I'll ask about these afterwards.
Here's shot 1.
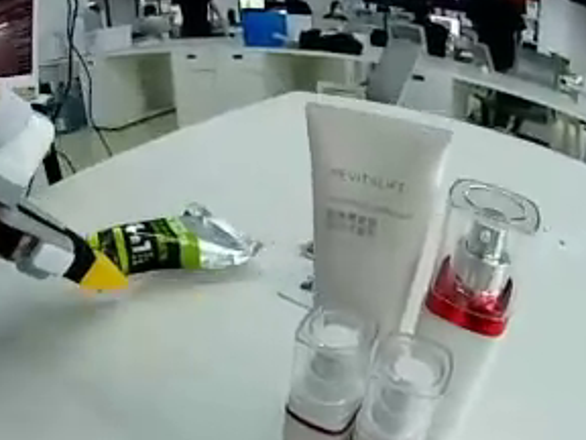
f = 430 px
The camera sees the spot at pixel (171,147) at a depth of 0.749 m.
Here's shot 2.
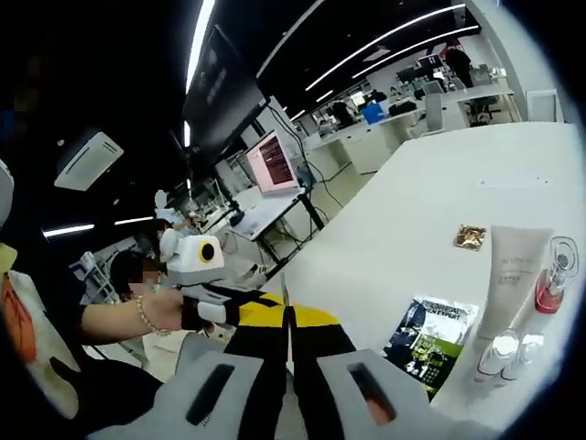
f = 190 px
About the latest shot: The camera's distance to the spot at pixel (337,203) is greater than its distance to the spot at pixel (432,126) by 1.273 m.
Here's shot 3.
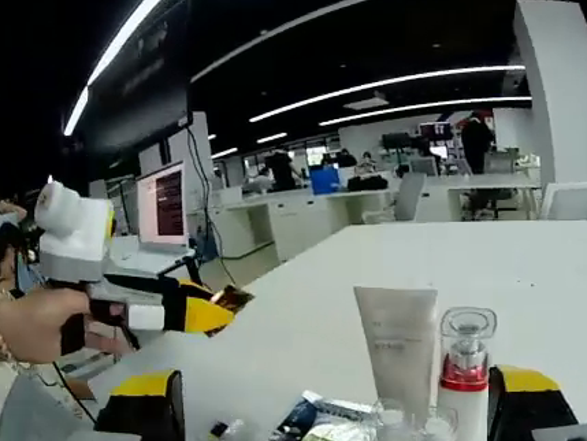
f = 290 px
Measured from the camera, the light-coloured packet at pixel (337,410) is 0.292 m away.
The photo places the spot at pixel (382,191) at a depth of 2.564 m.
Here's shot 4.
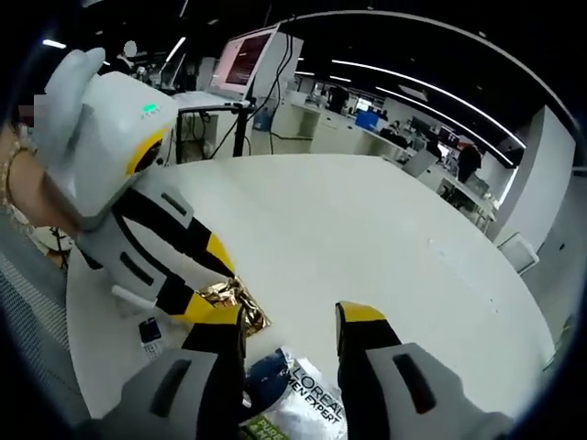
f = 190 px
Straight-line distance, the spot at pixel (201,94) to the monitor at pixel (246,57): 0.218 m.
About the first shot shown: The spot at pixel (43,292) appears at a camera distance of 0.362 m.
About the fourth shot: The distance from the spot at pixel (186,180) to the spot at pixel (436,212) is 0.731 m.
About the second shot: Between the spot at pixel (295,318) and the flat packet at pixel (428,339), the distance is 0.236 m.
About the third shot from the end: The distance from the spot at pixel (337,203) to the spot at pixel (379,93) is 4.304 m.
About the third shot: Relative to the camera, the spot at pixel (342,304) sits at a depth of 0.577 m.
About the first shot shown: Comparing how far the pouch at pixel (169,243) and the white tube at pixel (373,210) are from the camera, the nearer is the white tube.
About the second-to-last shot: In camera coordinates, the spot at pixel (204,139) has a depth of 5.264 m.
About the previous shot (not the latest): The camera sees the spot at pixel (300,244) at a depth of 3.127 m.
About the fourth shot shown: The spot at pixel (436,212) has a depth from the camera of 0.531 m.
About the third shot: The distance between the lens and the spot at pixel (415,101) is 5.327 m.
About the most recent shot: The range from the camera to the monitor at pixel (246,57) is 0.400 m.
